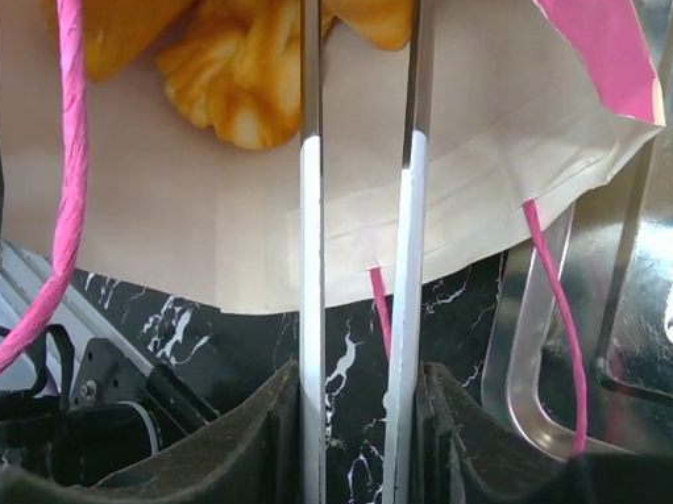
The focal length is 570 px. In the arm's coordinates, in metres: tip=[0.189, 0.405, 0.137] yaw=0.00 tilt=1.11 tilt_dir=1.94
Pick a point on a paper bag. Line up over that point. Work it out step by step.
Paper bag: at (538, 132)
Spot straight below the gripper: (531, 371)
Gap right in the image: about 0.018 m
Gap up in the image: about 0.092 m
Image right, in the arm's axes = (cos(yaw), sin(yaw)) = (cos(0.00), sin(0.00)) = (1.000, 0.000)
Image up, in the arm's axes = (-sin(yaw), cos(yaw)) = (0.000, 1.000)
Move = gap right * image right + gap up * image up = 0.018 * (1.000, 0.000) + 0.092 * (0.000, 1.000) = (0.018, 0.092) m
New position = tip + move = (0.189, 0.405) + (0.018, 0.092) = (0.207, 0.497) m
Length of the move = sqrt(0.018^2 + 0.092^2) = 0.094 m
Lined up already (within 0.02 m)? 0.094 >= 0.02, so no
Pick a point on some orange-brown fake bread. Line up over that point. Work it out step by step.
Orange-brown fake bread: at (231, 65)
Spot straight below the gripper: (531, 371)
Gap right in the image: about -0.093 m
Gap up in the image: about 0.130 m
Image right, in the arm's axes = (cos(yaw), sin(yaw)) = (cos(0.00), sin(0.00)) = (1.000, 0.000)
Image up, in the arm's axes = (-sin(yaw), cos(yaw)) = (0.000, 1.000)
Move = gap right * image right + gap up * image up = -0.093 * (1.000, 0.000) + 0.130 * (0.000, 1.000) = (-0.093, 0.130) m
New position = tip + move = (0.189, 0.405) + (-0.093, 0.130) = (0.096, 0.535) m
Length of the move = sqrt((-0.093)^2 + 0.130^2) = 0.160 m
Lined up already (within 0.02 m)? 0.160 >= 0.02, so no
